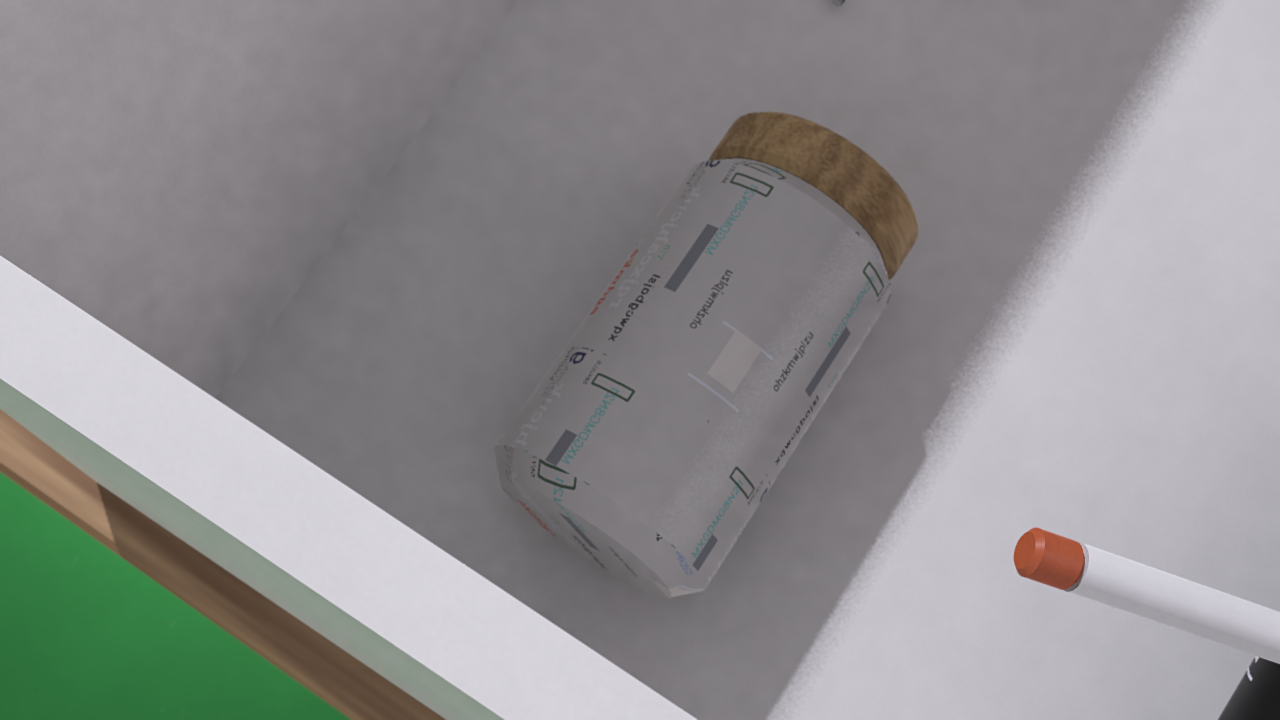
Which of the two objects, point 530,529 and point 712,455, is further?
point 530,529

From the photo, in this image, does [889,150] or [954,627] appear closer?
[954,627]

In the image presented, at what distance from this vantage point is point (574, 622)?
0.408 m

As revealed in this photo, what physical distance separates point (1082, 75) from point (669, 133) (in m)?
0.122

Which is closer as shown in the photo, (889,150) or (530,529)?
(530,529)

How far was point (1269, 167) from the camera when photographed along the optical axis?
0.456m

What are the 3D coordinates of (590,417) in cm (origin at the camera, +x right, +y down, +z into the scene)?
(-1.1, 1.3, 36.3)

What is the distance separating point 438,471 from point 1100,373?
7.15 inches

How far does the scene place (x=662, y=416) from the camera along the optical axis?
362 millimetres

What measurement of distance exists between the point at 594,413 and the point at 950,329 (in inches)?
4.80

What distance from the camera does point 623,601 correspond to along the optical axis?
411 millimetres

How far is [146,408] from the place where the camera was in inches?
7.77

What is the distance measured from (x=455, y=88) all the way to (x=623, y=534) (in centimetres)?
15.4

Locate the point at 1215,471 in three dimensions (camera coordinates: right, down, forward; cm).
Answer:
(15.5, 3.0, 42.9)

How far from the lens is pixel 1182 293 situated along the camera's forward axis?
0.443 meters

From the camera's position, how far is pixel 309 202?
1.311 feet

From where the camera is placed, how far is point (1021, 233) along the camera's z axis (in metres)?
0.446
